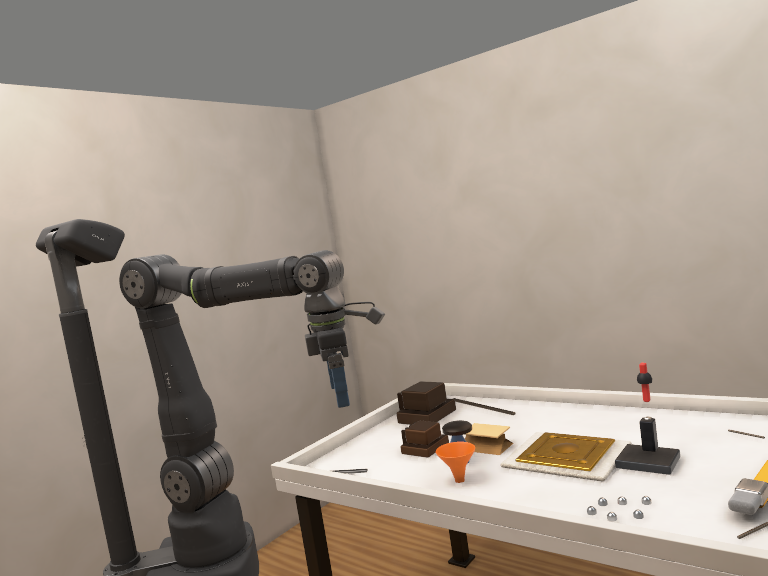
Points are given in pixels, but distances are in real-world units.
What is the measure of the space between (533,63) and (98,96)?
1.85m

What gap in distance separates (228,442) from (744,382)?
2.25 m

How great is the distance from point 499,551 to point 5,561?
75.49 inches

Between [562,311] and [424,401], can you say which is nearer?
[424,401]

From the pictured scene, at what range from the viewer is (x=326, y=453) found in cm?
205.4

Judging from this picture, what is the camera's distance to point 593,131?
8.307 feet

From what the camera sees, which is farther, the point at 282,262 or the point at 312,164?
the point at 312,164

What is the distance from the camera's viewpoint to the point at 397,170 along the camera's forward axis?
317.1 centimetres

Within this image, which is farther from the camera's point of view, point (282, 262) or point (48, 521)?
point (48, 521)

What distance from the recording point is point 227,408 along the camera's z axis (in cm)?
286.0

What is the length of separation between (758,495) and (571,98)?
1790mm

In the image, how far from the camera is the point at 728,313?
2343 millimetres

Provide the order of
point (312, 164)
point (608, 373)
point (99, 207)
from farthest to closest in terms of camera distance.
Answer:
point (312, 164) → point (608, 373) → point (99, 207)

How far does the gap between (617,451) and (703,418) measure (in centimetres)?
38.2

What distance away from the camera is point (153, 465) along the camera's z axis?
254.7 centimetres

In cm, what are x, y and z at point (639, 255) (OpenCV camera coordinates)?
(107.1, -13.6, 250.7)

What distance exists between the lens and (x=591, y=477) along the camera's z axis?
1567 millimetres

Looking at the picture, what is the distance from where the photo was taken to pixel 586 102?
2.53m

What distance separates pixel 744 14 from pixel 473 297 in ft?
5.23

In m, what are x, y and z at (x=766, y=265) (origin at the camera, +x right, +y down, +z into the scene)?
(1.432, -0.084, 2.239)

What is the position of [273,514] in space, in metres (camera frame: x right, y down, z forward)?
(-0.562, 1.152, 3.042)

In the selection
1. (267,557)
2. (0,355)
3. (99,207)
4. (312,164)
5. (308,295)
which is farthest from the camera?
(312,164)

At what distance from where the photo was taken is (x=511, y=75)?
2705mm
